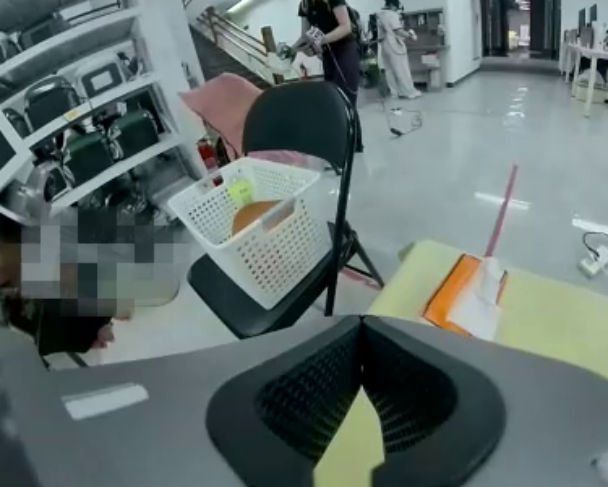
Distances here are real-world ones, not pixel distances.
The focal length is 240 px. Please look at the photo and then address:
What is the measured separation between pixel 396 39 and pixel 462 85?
4.897 ft

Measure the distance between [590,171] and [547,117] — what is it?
1.156m

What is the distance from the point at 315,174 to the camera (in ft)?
1.633

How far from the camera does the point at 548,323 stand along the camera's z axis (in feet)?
0.935

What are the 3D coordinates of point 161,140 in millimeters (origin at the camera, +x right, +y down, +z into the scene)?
(-1013, -654, 1546)

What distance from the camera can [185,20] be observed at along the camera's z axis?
2.638m

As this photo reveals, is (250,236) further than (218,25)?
No

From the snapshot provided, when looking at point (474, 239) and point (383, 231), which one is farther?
point (383, 231)

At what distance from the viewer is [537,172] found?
41.53 inches

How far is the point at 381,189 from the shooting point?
4.807 ft

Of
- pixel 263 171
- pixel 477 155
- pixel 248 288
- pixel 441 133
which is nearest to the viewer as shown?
pixel 248 288

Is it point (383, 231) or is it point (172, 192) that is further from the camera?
point (172, 192)

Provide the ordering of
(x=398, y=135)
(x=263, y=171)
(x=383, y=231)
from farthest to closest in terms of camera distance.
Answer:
1. (x=398, y=135)
2. (x=383, y=231)
3. (x=263, y=171)

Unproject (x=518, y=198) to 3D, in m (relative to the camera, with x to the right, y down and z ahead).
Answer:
(1.149, -0.199, 0.994)

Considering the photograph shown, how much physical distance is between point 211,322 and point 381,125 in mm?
2318

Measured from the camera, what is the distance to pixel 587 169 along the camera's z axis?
2.901 ft

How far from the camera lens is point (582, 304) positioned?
26.5 cm

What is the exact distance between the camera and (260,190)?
0.747 m

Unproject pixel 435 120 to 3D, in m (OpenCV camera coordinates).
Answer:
(1.313, -1.234, 2.039)

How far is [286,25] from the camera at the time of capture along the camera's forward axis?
4.039 meters

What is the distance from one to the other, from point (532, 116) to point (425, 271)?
8.780 ft

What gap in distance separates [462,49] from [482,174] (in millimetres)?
3545

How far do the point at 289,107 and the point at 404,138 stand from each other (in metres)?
1.723
